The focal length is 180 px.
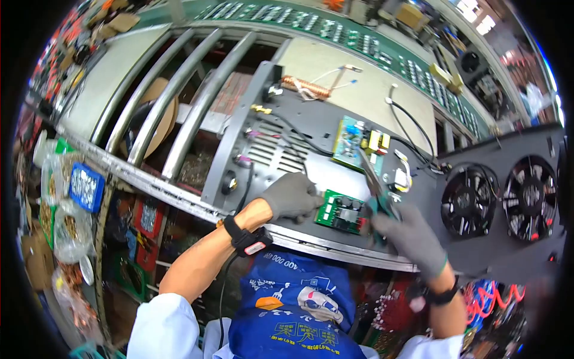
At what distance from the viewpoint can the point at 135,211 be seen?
59.5 cm

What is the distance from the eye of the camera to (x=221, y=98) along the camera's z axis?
2.805 feet

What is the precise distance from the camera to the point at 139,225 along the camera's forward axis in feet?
1.979

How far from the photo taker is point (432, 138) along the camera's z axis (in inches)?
19.35

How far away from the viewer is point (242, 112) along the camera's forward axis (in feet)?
1.026

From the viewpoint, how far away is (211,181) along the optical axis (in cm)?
29.9

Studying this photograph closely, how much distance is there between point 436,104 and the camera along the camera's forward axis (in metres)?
0.550

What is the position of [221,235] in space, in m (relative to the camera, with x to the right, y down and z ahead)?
(-0.111, 0.083, 0.268)

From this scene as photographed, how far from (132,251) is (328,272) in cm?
85.6

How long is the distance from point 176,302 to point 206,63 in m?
1.766

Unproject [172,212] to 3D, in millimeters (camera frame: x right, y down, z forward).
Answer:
(-569, 137, 731)

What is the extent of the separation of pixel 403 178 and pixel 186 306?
1.703 feet

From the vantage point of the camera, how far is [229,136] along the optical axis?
307mm

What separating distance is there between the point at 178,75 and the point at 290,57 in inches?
14.14

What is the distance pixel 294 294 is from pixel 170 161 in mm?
455

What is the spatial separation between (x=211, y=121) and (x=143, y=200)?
0.479 m

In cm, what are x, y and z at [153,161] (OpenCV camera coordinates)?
(-118.8, -18.2, 123.7)

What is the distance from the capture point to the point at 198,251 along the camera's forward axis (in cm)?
25.2
